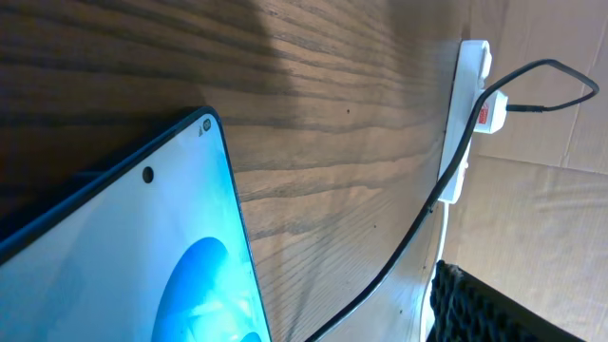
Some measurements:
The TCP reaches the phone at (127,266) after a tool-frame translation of 0.043 m left, 0.018 m up and 0.014 m back.
